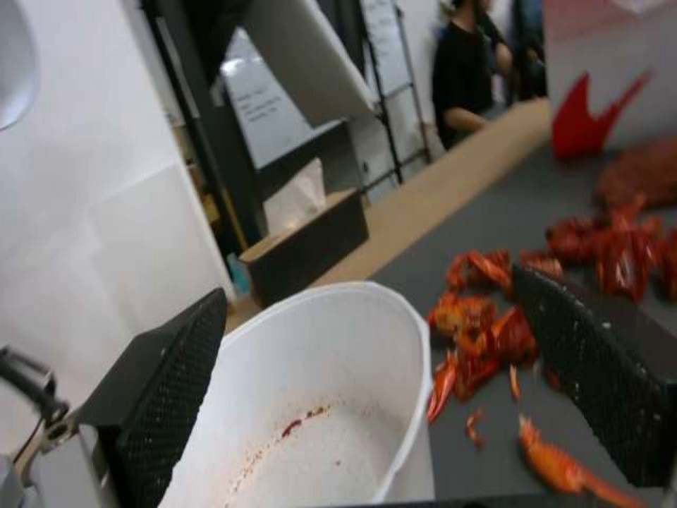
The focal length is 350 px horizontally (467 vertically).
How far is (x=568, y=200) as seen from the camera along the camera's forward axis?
483mm

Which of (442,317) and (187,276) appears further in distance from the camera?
(187,276)

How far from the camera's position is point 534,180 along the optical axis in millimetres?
567

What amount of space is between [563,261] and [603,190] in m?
0.137

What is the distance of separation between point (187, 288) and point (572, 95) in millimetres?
803

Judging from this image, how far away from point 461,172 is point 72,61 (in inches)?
30.12

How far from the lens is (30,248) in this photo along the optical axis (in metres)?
0.657

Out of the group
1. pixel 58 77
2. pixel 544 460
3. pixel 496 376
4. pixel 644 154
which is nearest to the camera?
pixel 544 460

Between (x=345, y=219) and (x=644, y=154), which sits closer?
(x=644, y=154)

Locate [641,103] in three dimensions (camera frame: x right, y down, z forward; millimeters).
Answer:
(442, -166, 498)

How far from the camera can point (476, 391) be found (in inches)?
12.01

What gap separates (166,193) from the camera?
0.747 m

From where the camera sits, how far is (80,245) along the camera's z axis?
69.8cm

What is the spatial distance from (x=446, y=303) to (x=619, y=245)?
6.50 inches

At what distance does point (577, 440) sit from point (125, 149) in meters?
0.801

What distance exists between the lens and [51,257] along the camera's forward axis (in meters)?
0.668

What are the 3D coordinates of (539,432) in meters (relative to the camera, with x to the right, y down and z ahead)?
(0.150, 0.099, 0.256)

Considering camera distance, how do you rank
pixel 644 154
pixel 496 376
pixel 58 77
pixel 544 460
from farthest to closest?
pixel 58 77 → pixel 644 154 → pixel 496 376 → pixel 544 460

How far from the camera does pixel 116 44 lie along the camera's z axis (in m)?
0.664

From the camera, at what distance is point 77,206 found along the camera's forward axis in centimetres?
68.1

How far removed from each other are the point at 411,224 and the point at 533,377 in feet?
1.132

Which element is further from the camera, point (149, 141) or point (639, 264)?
point (149, 141)

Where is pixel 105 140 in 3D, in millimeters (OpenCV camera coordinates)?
(-466, -173, 686)
